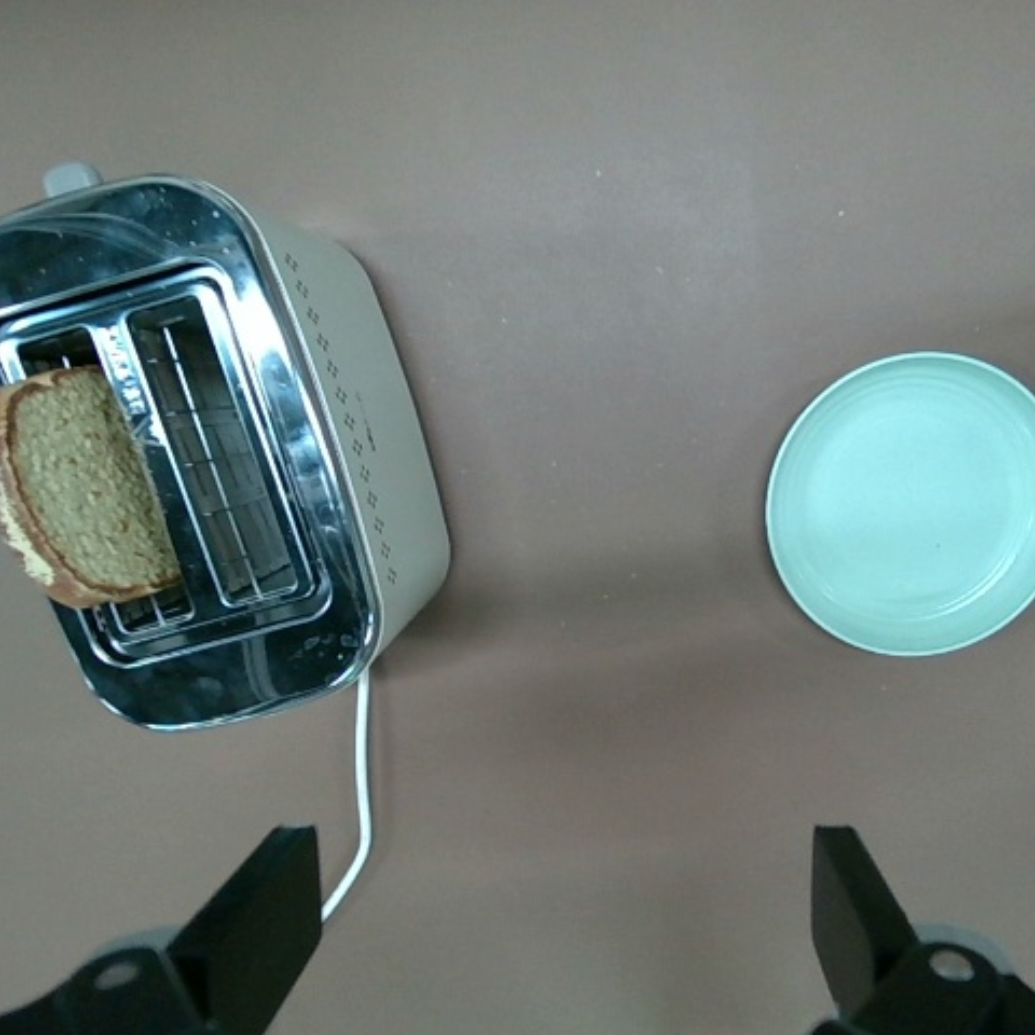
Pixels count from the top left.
(1) From the point of view of a person staring straight into this camera, is the toaster toward their left or right?
Solution: right
(2) If I pad the canvas so the toaster ends up centred, which side needs no padding, right or left?
Solution: right
(3) Suppose a toy car drives from the plate seen at (923, 484) straight to the photo's right side. Does it have to cross the middle of the photo?
Solution: no
